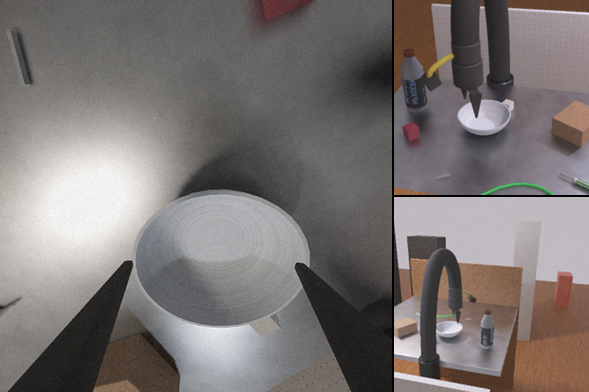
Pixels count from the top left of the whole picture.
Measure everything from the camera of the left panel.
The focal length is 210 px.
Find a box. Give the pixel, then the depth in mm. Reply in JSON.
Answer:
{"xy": [135, 369], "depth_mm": 246}

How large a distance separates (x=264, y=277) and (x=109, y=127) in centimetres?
19.7

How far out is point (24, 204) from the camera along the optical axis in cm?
20.2

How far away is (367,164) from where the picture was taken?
6.70 inches

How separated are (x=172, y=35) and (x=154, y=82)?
0.032m

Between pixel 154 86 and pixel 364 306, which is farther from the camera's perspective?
pixel 364 306

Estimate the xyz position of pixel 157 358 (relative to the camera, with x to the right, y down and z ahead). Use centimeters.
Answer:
(-5.4, 22.6, 28.5)

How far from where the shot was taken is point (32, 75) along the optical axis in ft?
0.510

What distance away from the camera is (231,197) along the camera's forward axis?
0.550 feet

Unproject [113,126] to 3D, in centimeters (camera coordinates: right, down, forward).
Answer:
(-6.7, -5.7, 16.8)

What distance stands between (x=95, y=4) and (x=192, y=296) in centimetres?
25.1

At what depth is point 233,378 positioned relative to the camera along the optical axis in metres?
0.311

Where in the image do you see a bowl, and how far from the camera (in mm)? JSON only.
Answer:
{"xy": [220, 258], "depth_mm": 213}

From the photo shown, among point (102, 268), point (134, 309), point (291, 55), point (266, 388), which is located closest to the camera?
point (291, 55)

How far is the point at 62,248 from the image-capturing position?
0.223 meters

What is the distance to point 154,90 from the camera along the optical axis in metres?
0.156

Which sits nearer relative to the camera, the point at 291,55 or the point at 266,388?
the point at 291,55

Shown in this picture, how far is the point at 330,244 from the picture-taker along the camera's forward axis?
8.03 inches

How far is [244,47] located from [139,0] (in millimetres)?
75
